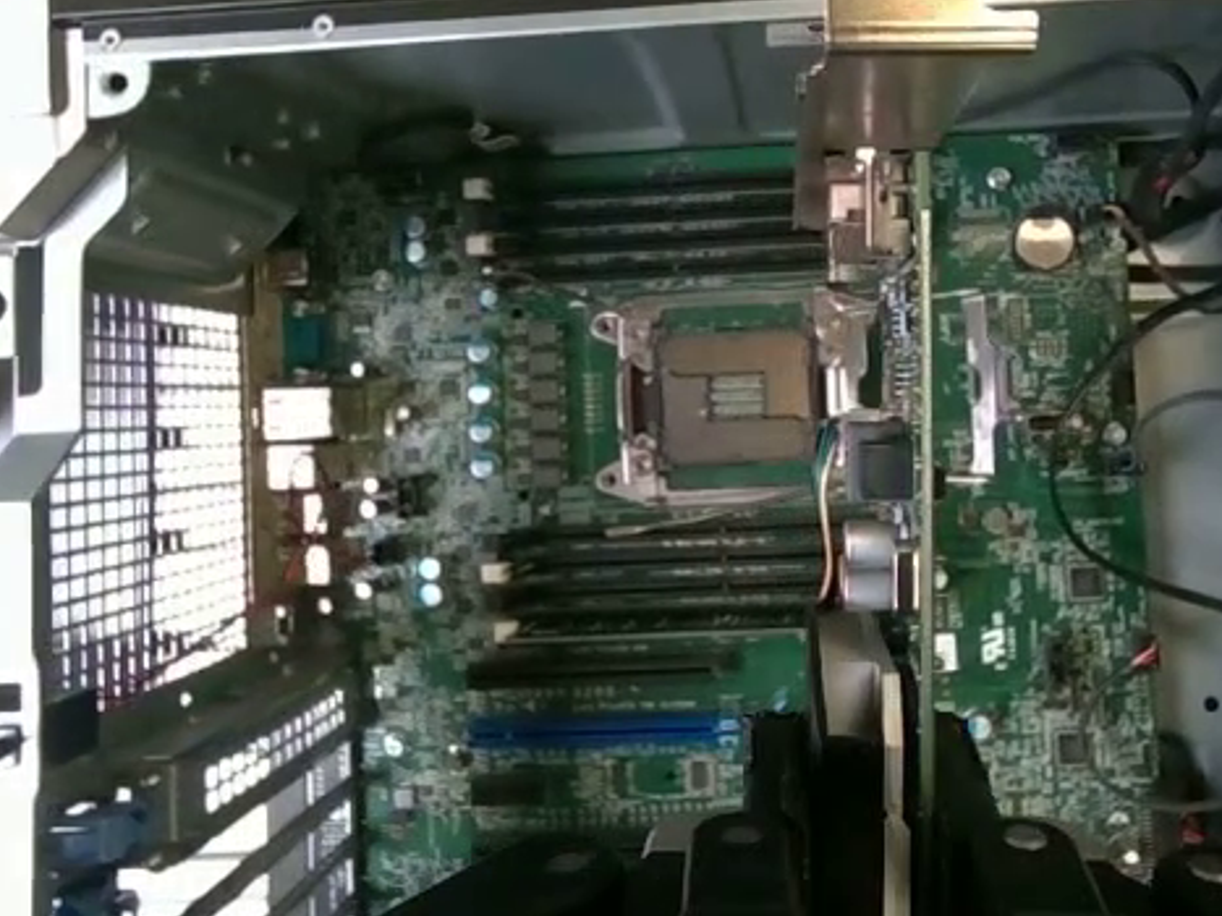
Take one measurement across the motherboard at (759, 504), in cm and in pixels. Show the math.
Physical size ≈ 29.9 cm
Opposite edges: (294, 531), (1135, 484)
Size in pixels = √((1135 - 294)² + (531 - 484)²) = 842 px
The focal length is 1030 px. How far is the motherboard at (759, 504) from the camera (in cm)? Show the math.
Distance from the camera = focal length × physical size / size in pixels = 1030 × 29.9 / 842 = 36.6 cm
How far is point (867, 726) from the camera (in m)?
0.12
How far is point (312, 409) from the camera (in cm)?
35.0
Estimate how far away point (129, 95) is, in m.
0.23
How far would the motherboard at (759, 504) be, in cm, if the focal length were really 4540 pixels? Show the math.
Distance from the camera = focal length × physical size / size in pixels = 4540 × 29.9 / 842 = 161.2 cm
